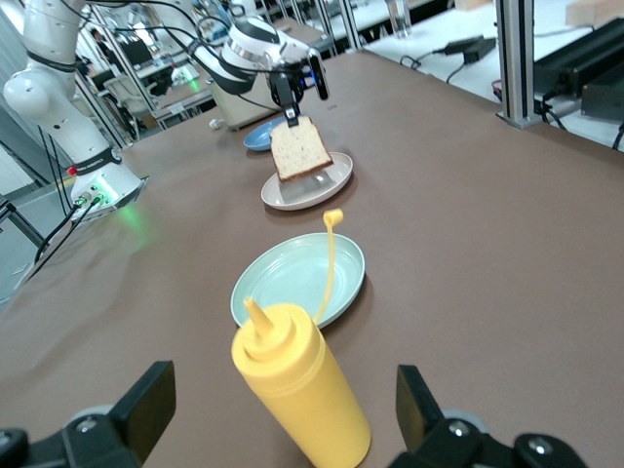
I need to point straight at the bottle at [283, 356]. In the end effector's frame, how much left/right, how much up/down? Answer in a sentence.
The in-plane displacement from the gripper axis to the bottle at [283, 356] amounts to 0.9 cm left and 2.8 cm down.
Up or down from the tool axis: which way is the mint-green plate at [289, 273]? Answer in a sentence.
In the gripper's own frame, pointing straight at the mint-green plate at [289, 273] requires the gripper to move down.
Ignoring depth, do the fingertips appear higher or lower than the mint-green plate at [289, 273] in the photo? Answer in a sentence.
The fingertips are lower in the photo.
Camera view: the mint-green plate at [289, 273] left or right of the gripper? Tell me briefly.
Left for the mint-green plate at [289, 273].
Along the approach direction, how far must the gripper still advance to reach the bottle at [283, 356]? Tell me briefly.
Approx. 7.9 cm.
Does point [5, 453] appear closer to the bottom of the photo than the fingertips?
Yes.
